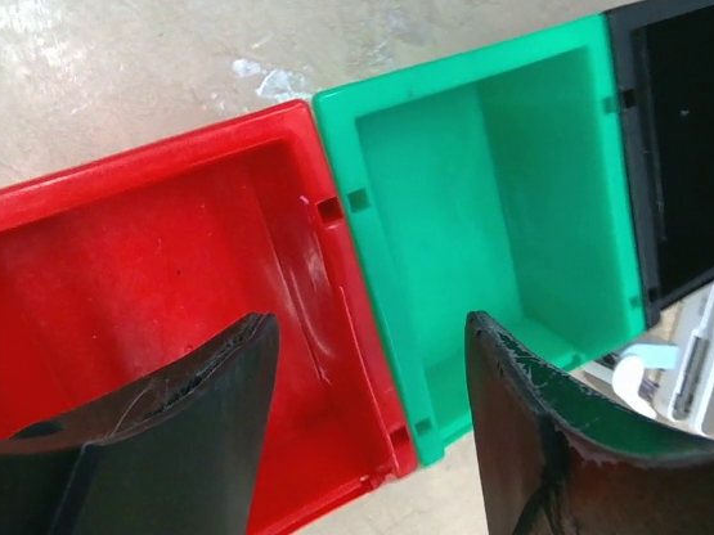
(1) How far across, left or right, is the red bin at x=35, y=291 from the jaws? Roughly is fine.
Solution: From here, 13 cm left.
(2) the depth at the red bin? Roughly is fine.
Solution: 21 cm or so.
